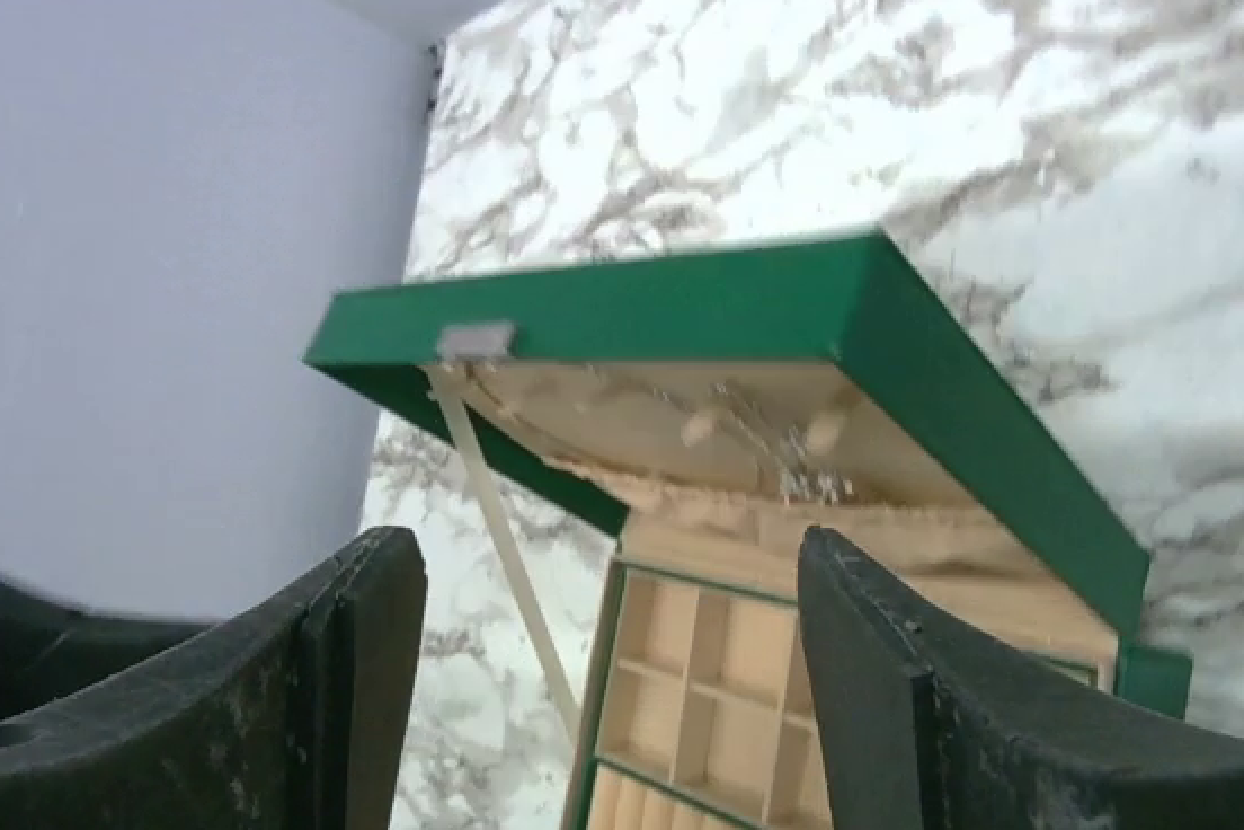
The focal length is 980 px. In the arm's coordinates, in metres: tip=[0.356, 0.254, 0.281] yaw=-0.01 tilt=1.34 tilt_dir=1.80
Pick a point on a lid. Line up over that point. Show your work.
Lid: pixel (843, 368)
Where the gripper would land: (1169, 676)
Offset right in the picture: about 0.015 m, after correcting for the viewing angle (in raw pixels, the point is left of the landing spot)
Offset up in the picture: about 0.039 m
Picture right, in the arm's axes = (cos(yaw), sin(yaw)) = (cos(-0.01), sin(-0.01)) = (1.000, -0.010)
Picture up, in the arm's axes = (-sin(yaw), cos(yaw)) = (0.010, 1.000)
Move = offset right * picture right + offset up * picture up = 0.015 * (1.000, -0.010) + 0.039 * (0.010, 1.000) = (0.015, 0.039) m
Goal = tip + move = (0.356, 0.254) + (0.015, 0.039) = (0.371, 0.293) m
Distance to move = sqrt(0.015^2 + 0.039^2) = 0.042 m
Already lined up (within 0.02 m)? 0.042 >= 0.02, so no
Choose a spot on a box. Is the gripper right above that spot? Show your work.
Box: pixel (686, 368)
Where the gripper would land: (1169, 676)
Offset right in the picture: about -0.026 m
Offset up in the picture: about 0.053 m
Picture right, in the arm's axes = (cos(yaw), sin(yaw)) = (cos(-0.01), sin(-0.01)) = (1.000, -0.010)
Picture up, in the arm's axes = (-sin(yaw), cos(yaw)) = (0.010, 1.000)
Move = offset right * picture right + offset up * picture up = -0.026 * (1.000, -0.010) + 0.053 * (0.010, 1.000) = (-0.025, 0.053) m
Goal = tip + move = (0.356, 0.254) + (-0.025, 0.053) = (0.331, 0.307) m
Distance to move = sqrt((-0.025)^2 + 0.053^2) = 0.059 m
Lined up (within 0.02 m)? 0.059 >= 0.02, so no
